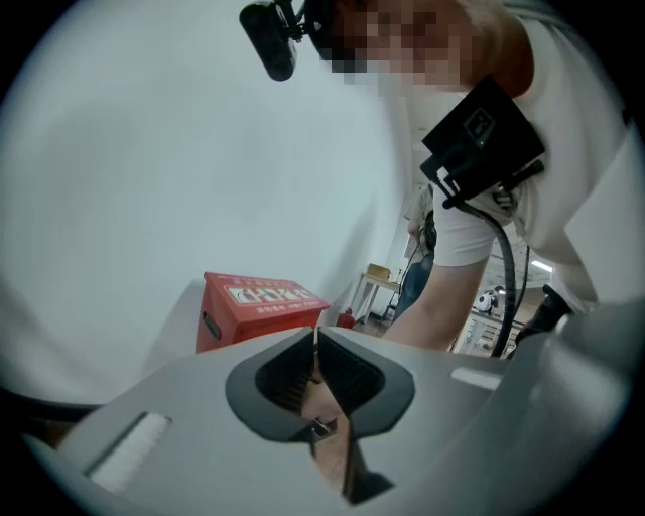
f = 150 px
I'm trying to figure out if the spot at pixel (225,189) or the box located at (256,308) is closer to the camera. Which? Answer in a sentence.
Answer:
That would be the box located at (256,308).
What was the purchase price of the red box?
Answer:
The price of the red box cannot be determined from the photo.
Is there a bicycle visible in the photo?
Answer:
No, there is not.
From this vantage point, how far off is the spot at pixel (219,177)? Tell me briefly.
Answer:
About 293 mm.
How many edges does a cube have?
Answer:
Twelve edges.
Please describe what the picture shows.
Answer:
A wide-angle view over a pale gripper with dark jaws shows a person in a white top leaning in from the right, with a red box standing by a white wall and another person in the background.
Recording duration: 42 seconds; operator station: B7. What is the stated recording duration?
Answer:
The stated recording duration is 42 seconds.
